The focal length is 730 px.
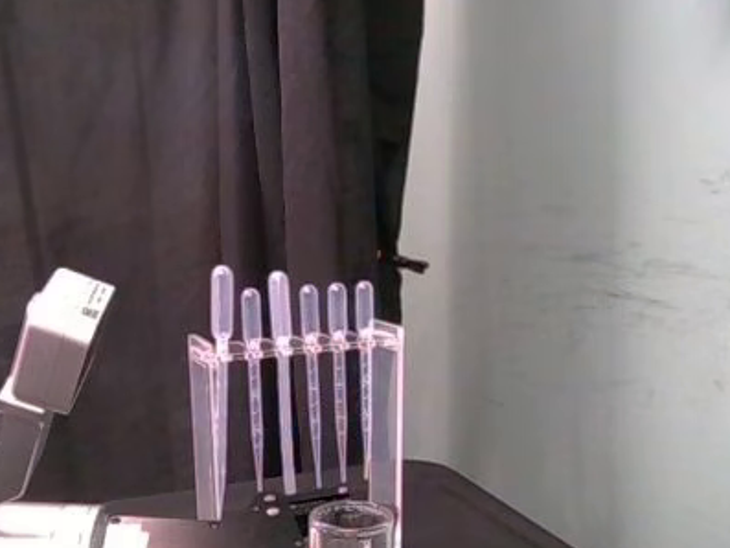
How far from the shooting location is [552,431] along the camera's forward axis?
3.473 ft

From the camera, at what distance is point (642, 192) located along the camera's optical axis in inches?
34.81

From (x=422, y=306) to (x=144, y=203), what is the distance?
559 millimetres

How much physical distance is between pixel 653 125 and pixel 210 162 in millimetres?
577

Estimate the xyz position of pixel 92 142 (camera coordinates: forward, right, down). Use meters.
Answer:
(1.103, -0.420, -0.202)

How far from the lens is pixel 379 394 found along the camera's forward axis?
0.59 meters

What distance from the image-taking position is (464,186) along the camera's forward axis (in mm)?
1245

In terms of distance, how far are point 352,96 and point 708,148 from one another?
0.40m

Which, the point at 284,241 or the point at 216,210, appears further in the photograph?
the point at 216,210

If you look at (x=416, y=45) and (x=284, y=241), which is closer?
(x=284, y=241)

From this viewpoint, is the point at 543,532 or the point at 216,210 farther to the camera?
the point at 216,210

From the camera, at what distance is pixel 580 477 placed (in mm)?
1004

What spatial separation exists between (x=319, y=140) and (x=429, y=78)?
53.2 centimetres

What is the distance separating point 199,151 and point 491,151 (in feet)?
1.47

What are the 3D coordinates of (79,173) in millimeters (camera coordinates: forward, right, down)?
(1103, -442, -156)

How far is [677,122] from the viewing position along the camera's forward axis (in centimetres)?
83.8

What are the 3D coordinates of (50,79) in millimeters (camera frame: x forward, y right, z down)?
(1075, -472, -291)

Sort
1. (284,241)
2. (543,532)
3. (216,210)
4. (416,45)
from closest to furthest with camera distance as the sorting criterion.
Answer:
(543,532) < (284,241) < (216,210) < (416,45)

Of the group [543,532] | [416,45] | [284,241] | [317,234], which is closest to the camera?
[543,532]

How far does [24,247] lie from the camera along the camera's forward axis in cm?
109.4

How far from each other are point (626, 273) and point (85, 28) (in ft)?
2.74

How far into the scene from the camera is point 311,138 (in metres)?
0.87

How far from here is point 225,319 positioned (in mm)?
505
